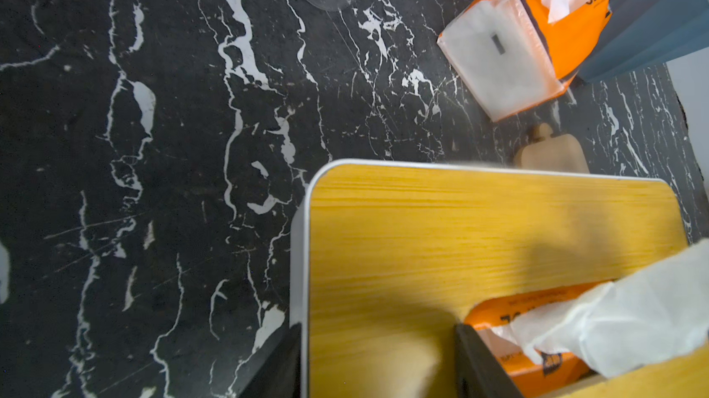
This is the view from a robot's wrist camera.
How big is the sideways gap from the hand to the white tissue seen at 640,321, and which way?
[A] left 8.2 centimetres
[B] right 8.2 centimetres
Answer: B
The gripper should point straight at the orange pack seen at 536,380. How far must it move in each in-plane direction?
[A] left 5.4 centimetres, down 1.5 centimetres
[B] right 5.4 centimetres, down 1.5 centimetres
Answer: B
